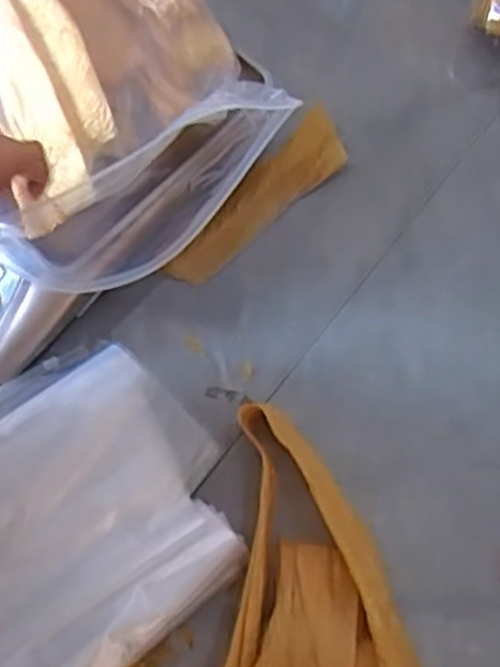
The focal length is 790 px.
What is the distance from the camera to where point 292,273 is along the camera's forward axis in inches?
27.74

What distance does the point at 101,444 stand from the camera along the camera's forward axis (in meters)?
0.588

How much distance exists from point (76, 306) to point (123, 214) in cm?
9.4

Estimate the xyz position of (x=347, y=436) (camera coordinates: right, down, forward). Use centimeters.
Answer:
(7.9, 8.5, 68.2)

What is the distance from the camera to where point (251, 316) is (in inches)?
27.18

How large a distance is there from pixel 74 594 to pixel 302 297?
0.310 m

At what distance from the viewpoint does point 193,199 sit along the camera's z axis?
56.4cm

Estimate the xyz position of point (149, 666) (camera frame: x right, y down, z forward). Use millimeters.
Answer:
(-78, 249, 598)

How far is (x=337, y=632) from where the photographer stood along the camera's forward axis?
58.5cm

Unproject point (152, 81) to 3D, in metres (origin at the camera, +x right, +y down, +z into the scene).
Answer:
(-0.072, -0.184, 0.566)

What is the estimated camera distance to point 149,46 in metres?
0.553

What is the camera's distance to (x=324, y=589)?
59.9 centimetres

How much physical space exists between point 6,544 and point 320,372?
29.1 cm

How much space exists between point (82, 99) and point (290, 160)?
0.820 feet

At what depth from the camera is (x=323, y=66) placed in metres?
0.990

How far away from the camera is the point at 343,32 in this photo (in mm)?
967

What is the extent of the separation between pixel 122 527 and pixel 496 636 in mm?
305

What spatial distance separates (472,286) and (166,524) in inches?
13.47
